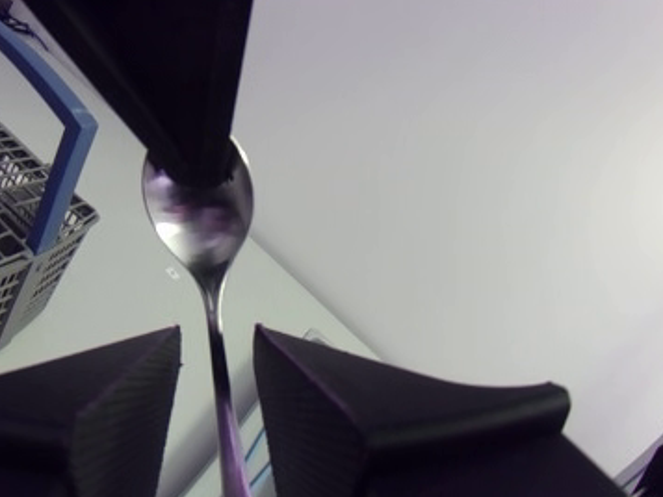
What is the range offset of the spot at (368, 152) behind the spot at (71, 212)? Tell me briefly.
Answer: That's about 443 millimetres.
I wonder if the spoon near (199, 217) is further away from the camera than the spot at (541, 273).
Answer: no
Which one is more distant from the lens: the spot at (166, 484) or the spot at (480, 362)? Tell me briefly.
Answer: Probably the spot at (480, 362).
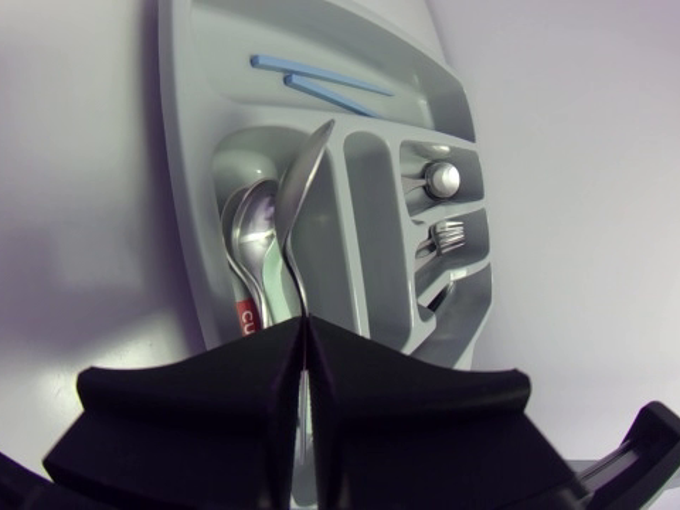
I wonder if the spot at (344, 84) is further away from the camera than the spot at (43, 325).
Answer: yes
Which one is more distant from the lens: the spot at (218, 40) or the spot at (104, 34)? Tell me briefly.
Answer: Probably the spot at (218, 40).
